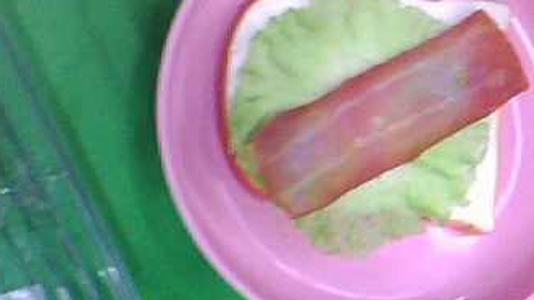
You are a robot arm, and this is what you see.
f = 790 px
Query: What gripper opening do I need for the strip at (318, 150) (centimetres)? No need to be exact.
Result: 4 cm
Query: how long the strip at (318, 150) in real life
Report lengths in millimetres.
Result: 123 mm
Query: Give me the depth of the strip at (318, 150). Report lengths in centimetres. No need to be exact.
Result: 35 cm
